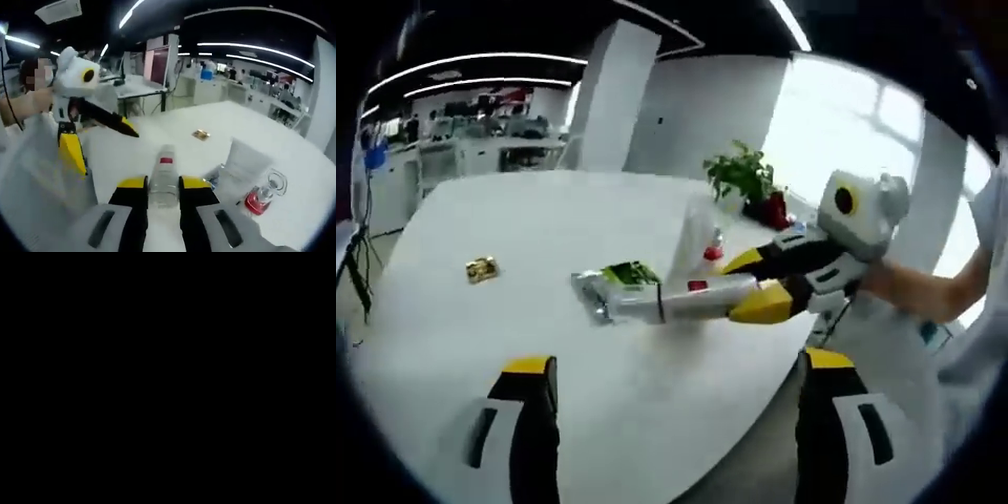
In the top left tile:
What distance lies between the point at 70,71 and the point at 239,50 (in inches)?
201.43

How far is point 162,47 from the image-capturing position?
1.880ft

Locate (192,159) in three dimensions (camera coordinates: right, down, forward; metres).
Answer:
(0.078, 0.106, 0.359)

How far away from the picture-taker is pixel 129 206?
63 millimetres

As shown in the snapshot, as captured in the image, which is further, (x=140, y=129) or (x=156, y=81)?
(x=156, y=81)

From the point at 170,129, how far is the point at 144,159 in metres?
0.21

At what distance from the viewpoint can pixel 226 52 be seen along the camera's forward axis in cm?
363.9

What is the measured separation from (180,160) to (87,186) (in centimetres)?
27.9

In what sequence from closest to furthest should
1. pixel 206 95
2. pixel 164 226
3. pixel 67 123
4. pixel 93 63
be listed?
pixel 67 123 < pixel 93 63 < pixel 164 226 < pixel 206 95

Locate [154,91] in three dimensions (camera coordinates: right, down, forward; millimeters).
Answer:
(-73, -179, 604)

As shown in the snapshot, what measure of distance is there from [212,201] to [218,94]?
2643 mm

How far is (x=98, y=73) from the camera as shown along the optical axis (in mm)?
168

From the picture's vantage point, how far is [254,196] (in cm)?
10.5

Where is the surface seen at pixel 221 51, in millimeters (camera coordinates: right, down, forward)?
(2127, -2902, 3689)

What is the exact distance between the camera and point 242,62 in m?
3.47

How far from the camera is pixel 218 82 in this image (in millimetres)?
2448

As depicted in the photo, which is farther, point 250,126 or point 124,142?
point 250,126

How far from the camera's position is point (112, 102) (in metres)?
1.67

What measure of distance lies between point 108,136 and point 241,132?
2.018 feet

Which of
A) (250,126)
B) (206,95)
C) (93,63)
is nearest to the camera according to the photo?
(93,63)

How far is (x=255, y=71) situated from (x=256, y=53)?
73.8cm

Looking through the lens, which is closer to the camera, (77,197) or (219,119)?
(77,197)

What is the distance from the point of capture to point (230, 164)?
0.429 feet
